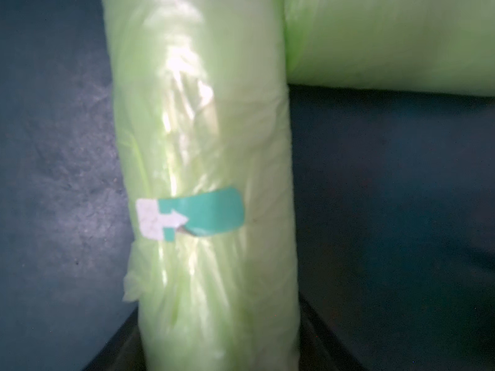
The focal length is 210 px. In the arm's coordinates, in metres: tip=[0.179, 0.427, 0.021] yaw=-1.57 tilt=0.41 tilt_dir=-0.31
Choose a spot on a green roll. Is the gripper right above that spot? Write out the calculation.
Green roll: at (419, 45)
Going straight down, the gripper lands at: (224, 290)
Gap right in the picture ≈ 0.055 m
Gap up in the picture ≈ 0.094 m
Picture right, in the arm's axes = (cos(yaw), sin(yaw)) = (cos(-1.57), sin(-1.57)) = (0.001, -1.000)
Picture up, in the arm's axes = (-sin(yaw), cos(yaw)) = (1.000, 0.001)
Move = gap right × picture right + gap up × picture up = 0.055 × (0.001, -1.000) + 0.094 × (1.000, 0.001) = (0.094, -0.055) m
Target = tip + move = (0.179, 0.427) + (0.094, -0.055) = (0.273, 0.372) m
Distance to move = √(0.094² + (-0.055)²) = 0.109 m
Lined up (within 0.02 m)? 0.109 ≥ 0.02, so no
